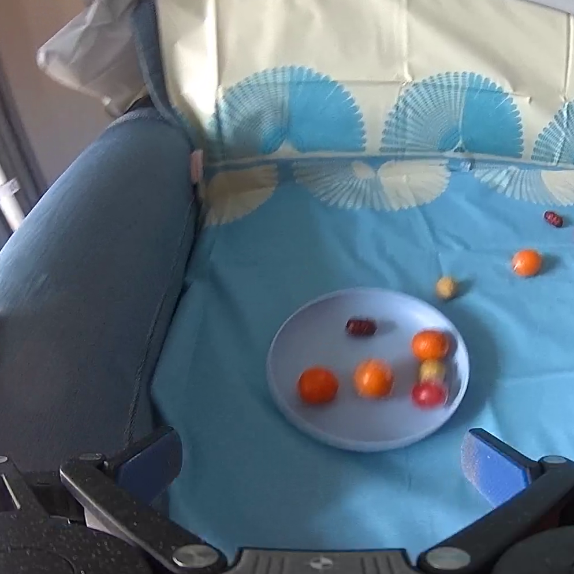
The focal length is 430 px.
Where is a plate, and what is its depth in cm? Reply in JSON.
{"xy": [325, 433], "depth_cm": 37.7}
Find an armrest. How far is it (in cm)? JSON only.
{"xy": [77, 289], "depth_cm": 34.0}
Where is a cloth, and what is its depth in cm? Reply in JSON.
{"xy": [568, 381], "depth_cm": 40.3}
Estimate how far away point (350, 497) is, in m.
0.342
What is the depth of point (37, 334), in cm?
28.9
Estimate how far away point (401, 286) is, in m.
0.525
